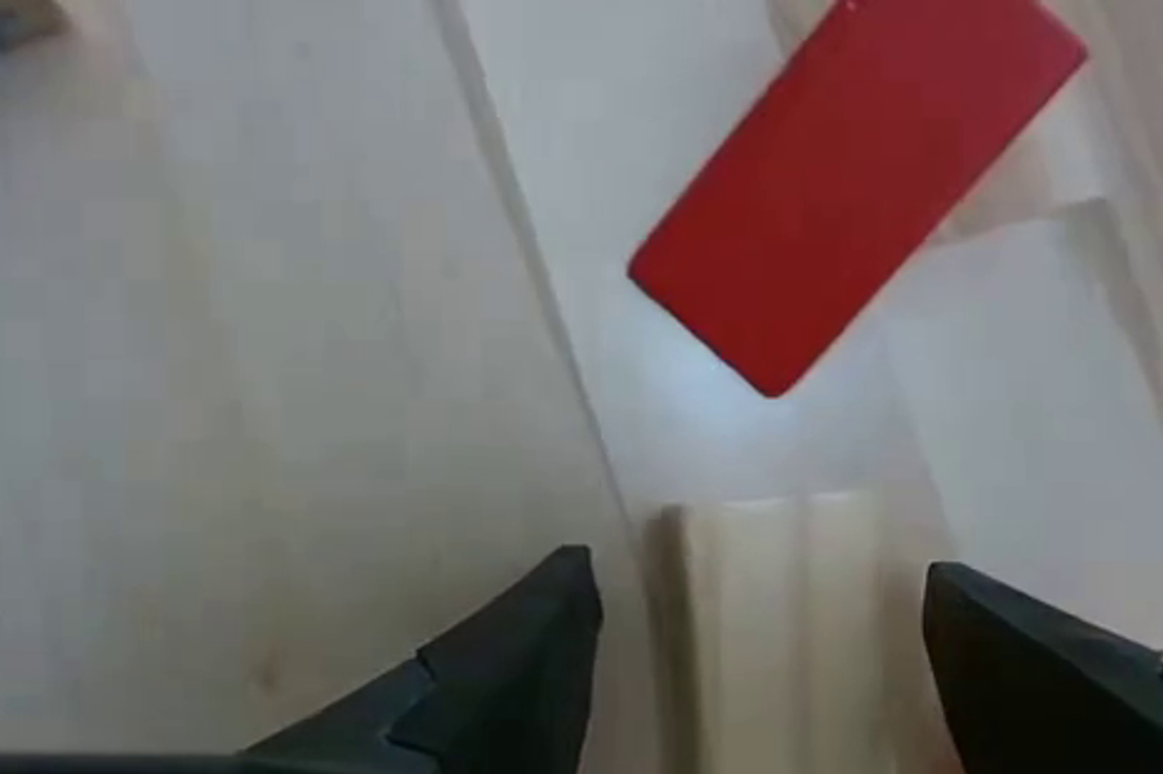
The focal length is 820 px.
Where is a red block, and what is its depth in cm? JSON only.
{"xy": [849, 163], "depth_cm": 10.8}
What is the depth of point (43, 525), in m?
0.10
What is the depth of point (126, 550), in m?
0.10
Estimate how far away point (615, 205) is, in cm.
10.9
